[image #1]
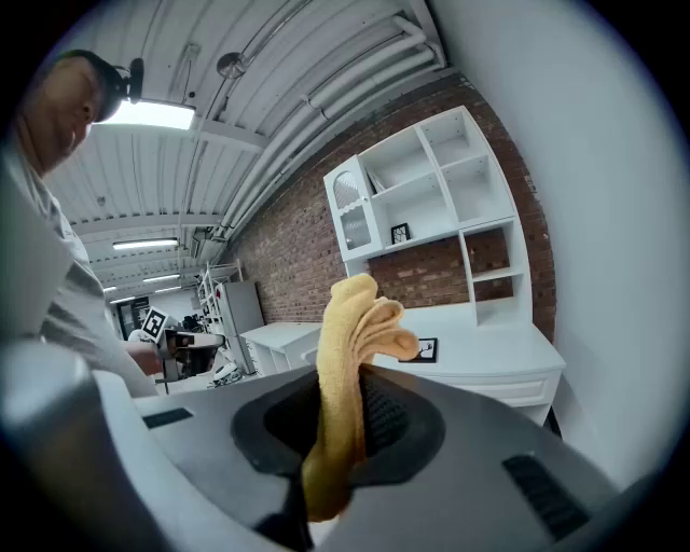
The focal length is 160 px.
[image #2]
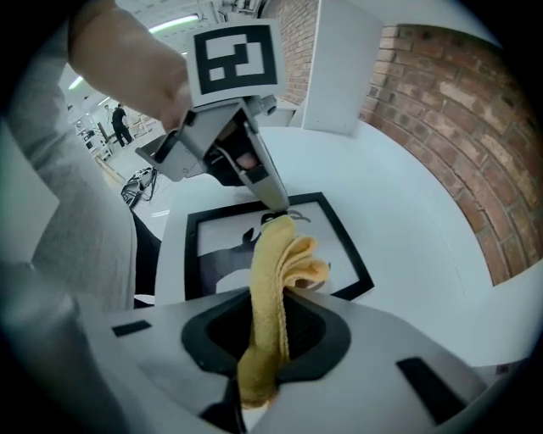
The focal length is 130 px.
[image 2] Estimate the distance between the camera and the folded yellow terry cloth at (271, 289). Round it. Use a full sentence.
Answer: As far as I can tell, the folded yellow terry cloth at (271, 289) is 0.09 m from the camera.
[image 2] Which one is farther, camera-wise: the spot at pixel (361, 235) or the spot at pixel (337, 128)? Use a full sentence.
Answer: Looking at the spot at pixel (361, 235) and the spot at pixel (337, 128), the one further back is the spot at pixel (337, 128).
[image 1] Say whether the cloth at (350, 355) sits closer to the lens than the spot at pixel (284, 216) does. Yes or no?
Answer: Yes.
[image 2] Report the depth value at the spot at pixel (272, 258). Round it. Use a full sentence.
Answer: The z-distance from the camera to the spot at pixel (272, 258) is 0.10 m.
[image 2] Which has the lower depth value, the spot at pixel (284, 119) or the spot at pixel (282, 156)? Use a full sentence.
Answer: Weighing the spot at pixel (284, 119) against the spot at pixel (282, 156) for camera distance, the nearer is the spot at pixel (282, 156).
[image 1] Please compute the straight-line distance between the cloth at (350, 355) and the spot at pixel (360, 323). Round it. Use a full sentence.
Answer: The distance from the cloth at (350, 355) to the spot at pixel (360, 323) is 0.02 m.
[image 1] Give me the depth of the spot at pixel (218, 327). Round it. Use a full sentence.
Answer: The camera is separated from the spot at pixel (218, 327) by 2.49 m.
